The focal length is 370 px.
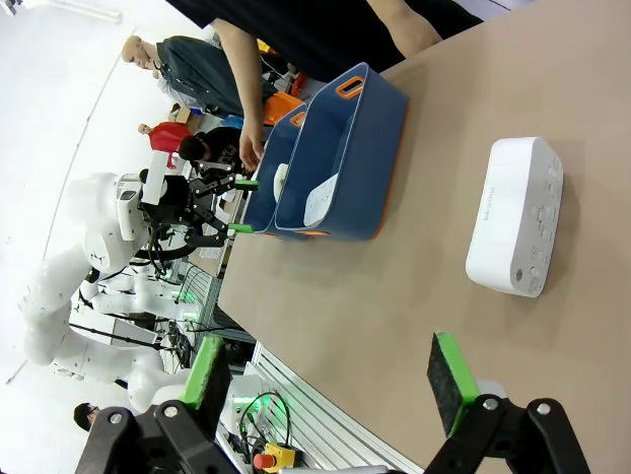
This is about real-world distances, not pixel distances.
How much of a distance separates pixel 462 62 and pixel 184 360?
2.235 meters

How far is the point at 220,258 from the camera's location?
2.000 meters

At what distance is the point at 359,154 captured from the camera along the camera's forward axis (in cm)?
50.8

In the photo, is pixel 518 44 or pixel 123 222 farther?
pixel 123 222

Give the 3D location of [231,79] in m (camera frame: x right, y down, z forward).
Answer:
(-0.479, -0.902, 1.938)

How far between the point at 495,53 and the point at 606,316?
366 mm

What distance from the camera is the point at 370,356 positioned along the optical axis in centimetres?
47.1

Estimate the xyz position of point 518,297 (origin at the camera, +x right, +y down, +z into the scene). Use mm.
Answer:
(195, 58, 311)

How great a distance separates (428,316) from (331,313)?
211 mm

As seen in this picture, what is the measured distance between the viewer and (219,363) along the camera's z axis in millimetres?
128

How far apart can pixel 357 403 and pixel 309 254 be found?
32.7cm

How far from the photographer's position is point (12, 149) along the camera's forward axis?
3.345 metres

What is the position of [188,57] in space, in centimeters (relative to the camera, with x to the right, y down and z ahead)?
(-72.1, -102.1, 182.8)

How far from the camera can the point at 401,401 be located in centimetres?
39.9

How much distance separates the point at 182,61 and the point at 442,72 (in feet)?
5.907

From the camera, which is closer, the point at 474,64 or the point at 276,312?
the point at 474,64

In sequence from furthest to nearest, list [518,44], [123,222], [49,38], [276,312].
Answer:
[49,38]
[276,312]
[123,222]
[518,44]

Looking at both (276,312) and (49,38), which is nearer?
(276,312)

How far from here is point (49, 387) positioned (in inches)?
123.99

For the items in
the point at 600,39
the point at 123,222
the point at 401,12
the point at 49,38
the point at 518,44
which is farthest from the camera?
the point at 49,38

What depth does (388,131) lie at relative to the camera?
1.763 feet

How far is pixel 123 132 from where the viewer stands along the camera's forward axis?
426.0cm

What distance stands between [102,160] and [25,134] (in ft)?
3.785
